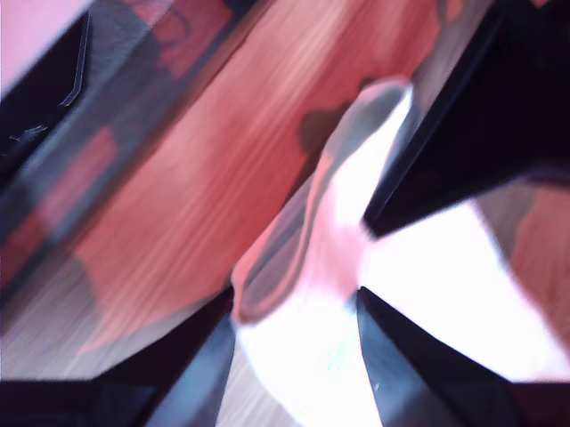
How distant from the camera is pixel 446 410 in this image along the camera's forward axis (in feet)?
0.237

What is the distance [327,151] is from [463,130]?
0.045 metres

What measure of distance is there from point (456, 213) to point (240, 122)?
117 mm

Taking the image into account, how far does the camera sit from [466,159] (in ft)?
0.431

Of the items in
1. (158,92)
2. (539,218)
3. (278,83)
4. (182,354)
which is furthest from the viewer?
(539,218)

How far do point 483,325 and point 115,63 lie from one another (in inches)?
8.04

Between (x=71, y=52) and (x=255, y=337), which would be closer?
(x=71, y=52)

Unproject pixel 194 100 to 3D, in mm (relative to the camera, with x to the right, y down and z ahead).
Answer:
(-29, -34, 120)

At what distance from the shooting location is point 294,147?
0.142 meters

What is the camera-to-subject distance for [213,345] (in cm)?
10.1

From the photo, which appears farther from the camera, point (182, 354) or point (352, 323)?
point (352, 323)

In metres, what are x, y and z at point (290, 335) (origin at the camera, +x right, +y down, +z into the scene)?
(0.000, 0.039, 0.130)

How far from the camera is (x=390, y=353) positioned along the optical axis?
98mm

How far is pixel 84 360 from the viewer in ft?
0.356

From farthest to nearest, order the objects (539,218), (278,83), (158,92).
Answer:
(539,218) → (278,83) → (158,92)

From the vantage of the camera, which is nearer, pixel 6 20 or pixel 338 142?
pixel 6 20

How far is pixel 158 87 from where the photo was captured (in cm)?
11.5

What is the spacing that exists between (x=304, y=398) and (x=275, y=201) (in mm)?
71

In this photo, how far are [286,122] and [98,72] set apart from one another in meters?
0.059

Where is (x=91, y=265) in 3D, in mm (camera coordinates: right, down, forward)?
(-53, 13, 107)

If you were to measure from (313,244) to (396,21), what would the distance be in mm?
102

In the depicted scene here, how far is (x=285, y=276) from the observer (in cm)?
12.9

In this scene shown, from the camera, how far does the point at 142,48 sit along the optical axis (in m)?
0.112
